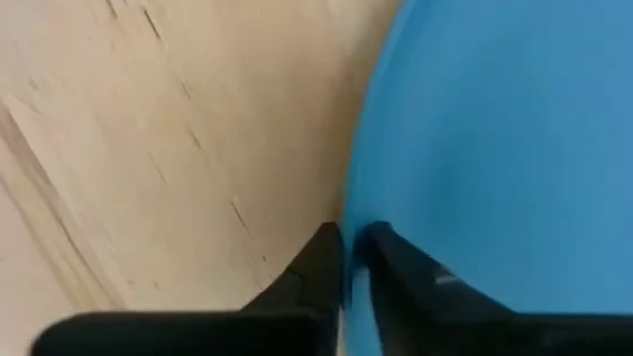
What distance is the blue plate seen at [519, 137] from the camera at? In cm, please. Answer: It's 11 centimeters away.
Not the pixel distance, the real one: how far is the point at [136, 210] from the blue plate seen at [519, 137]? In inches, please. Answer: About 4 inches.
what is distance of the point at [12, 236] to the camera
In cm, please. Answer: Estimated at 9 centimeters.
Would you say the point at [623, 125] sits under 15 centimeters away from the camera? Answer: yes
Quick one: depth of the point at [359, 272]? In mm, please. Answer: It's roughly 107 millimeters from the lens.
